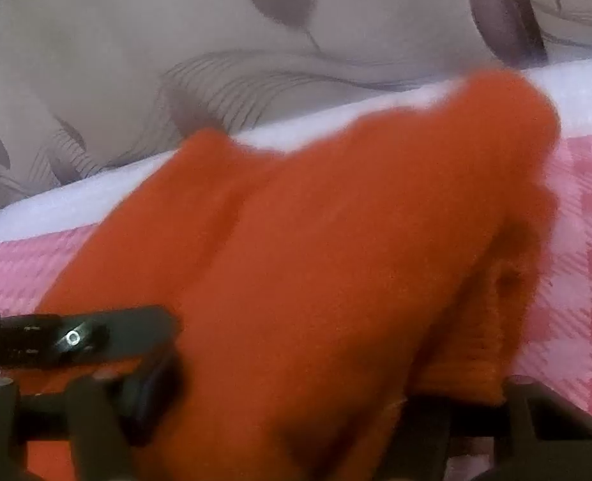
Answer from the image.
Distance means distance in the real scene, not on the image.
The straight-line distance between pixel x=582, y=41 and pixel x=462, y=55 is 81 mm.
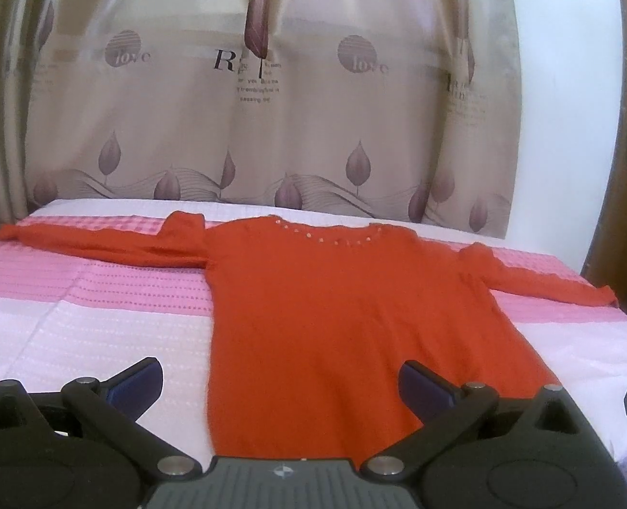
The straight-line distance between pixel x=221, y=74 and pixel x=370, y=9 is 333 mm.
